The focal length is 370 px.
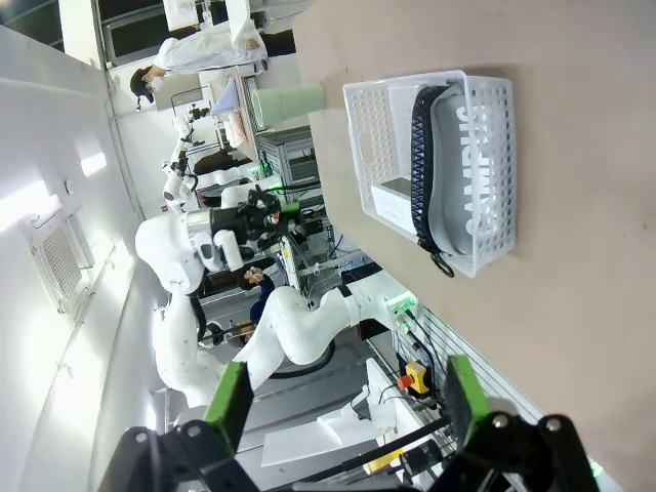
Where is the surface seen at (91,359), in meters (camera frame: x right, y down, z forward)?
(-1.952, 0.872, 2.528)

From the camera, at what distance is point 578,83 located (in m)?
0.245

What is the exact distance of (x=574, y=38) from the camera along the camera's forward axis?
0.227 meters

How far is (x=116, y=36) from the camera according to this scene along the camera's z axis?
4248 mm

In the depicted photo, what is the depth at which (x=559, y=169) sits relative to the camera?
0.303m

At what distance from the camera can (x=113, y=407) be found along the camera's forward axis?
2.614m

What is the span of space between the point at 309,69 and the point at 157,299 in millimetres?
5202

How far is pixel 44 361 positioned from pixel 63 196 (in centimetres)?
158.8

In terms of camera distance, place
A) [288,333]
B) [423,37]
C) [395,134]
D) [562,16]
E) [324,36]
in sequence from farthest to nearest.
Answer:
[288,333] → [324,36] → [395,134] → [423,37] → [562,16]

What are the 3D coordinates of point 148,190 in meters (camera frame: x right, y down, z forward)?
(-2.834, -0.994, 5.285)

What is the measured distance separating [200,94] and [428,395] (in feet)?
17.759

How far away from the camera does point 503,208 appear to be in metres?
0.374

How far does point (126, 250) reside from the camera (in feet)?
14.095

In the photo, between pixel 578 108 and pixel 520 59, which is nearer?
pixel 578 108

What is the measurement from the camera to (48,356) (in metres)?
1.894

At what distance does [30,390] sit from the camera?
155.6 cm

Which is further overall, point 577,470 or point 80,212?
point 80,212

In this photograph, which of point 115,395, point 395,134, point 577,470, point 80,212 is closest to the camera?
point 577,470

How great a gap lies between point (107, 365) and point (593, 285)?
3.490m

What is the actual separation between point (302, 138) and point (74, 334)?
229.4cm

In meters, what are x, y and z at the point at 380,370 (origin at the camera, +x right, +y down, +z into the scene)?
(0.180, 0.404, 1.225)

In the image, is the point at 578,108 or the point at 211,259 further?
the point at 211,259

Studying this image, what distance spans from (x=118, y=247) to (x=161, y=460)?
466.2cm
